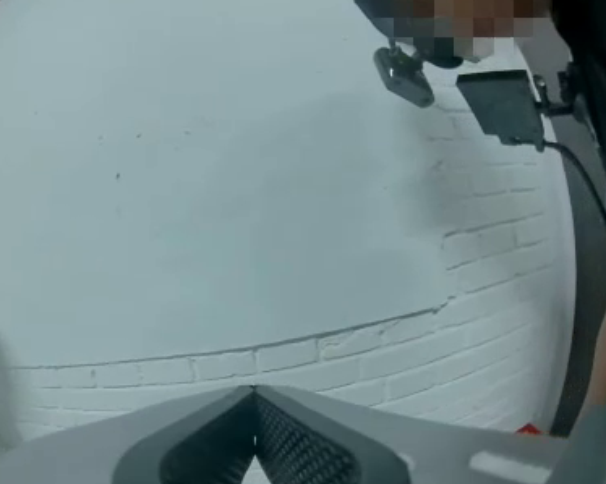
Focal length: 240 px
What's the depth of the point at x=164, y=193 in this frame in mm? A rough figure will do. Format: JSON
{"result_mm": 390}
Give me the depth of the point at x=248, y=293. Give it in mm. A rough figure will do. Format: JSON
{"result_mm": 401}
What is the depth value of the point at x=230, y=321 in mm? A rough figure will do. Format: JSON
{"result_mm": 393}
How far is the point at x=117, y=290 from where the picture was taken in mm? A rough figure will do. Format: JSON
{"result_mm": 366}
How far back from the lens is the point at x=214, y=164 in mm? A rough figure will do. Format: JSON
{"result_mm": 406}
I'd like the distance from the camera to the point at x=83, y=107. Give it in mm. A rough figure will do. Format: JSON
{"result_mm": 375}
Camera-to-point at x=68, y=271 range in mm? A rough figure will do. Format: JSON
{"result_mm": 350}
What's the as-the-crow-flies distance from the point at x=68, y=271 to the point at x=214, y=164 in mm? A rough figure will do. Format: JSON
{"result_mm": 363}
